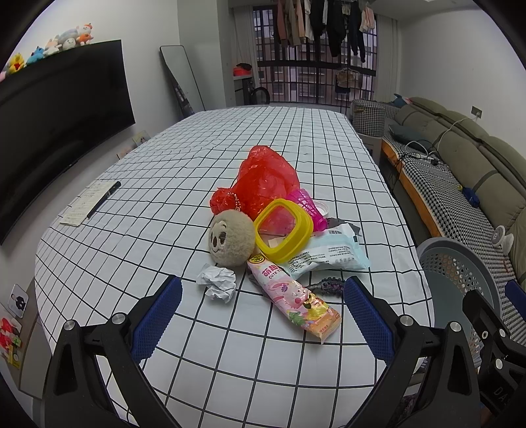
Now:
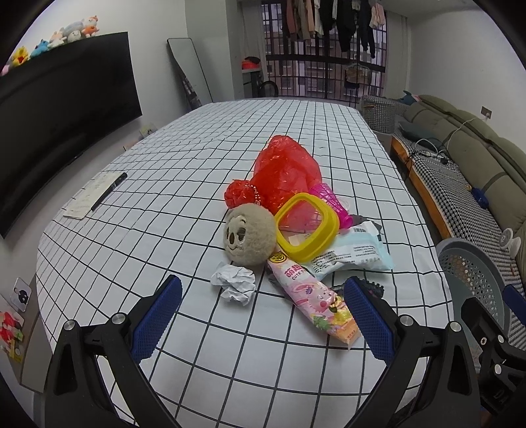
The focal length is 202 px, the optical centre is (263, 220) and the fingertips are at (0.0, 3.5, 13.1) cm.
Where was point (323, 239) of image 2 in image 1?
[298, 241]
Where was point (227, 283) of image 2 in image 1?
[210, 282]
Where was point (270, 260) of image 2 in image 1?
[249, 261]
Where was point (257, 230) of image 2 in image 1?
[235, 234]
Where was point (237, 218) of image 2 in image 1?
[219, 223]
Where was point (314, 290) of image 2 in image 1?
[289, 288]
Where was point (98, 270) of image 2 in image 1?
[95, 273]
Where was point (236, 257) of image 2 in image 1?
[219, 259]
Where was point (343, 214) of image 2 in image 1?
[317, 218]
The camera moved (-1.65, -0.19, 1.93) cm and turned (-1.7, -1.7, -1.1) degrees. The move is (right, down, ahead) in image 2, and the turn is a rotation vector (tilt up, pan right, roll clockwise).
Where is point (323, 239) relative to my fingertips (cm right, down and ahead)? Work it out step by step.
Match in image 1: (298, 241)
Lens distortion: too large to triangulate
Depth: about 19.2 cm
Right of the camera: about 5.9 cm
Down from the camera: about 1.9 cm
Offset = (right, down, depth) - fingertips = (5.9, 1.9, 19.2) - (0.0, 3.5, 13.1) = (5.9, -1.6, 6.1) cm
Would closing now pinch that exact spot? no
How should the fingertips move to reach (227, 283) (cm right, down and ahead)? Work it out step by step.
Match in image 1: (210, 282)
Lens distortion: too large to triangulate
Depth: about 18.2 cm
Right of the camera: about -3.3 cm
Down from the camera: about 5.9 cm
Offset = (right, down, depth) - fingertips = (-3.3, 5.9, 18.2) - (0.0, 3.5, 13.1) = (-3.3, 2.4, 5.1) cm
Would closing now pinch that exact spot? no
